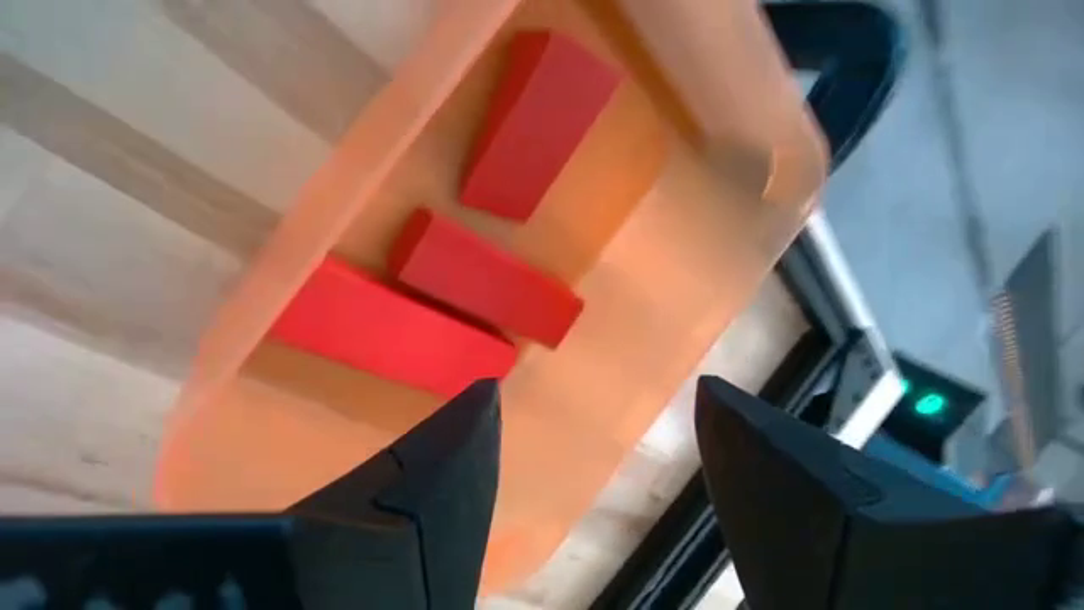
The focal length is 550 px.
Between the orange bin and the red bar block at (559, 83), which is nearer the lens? The red bar block is nearer.
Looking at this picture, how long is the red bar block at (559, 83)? 6 centimetres end to end.
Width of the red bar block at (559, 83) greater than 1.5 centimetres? yes
